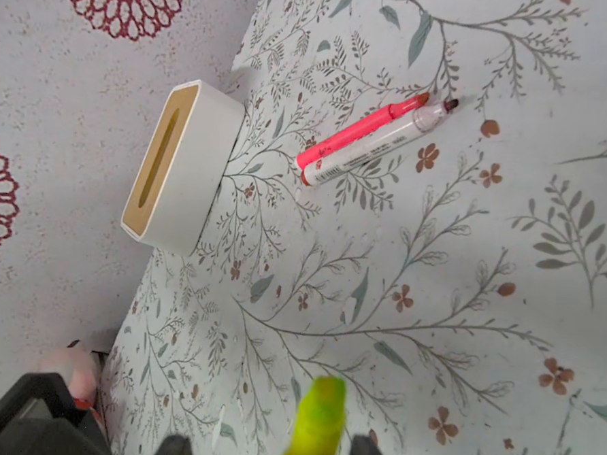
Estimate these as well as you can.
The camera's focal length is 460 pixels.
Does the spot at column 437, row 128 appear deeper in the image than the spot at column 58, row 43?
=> nope
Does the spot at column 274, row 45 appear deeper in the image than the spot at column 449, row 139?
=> yep
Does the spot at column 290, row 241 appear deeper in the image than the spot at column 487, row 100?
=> yep
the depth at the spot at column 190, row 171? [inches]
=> roughly 19.0 in
